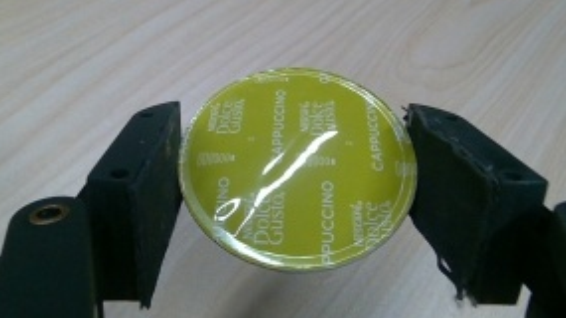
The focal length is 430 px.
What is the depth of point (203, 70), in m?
0.197
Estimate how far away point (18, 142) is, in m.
0.166
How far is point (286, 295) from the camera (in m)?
0.143
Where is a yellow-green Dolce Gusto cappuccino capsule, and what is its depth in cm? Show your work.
Position in the image: (298, 161)
Endpoints: (179, 168), (416, 168)
Span in the image = 416 - 179 = 237 px
Actual span ≈ 4.5 cm
Distance = focal length × actual span / span in the image = 430 × 4.5 / 237 = 8.2 cm
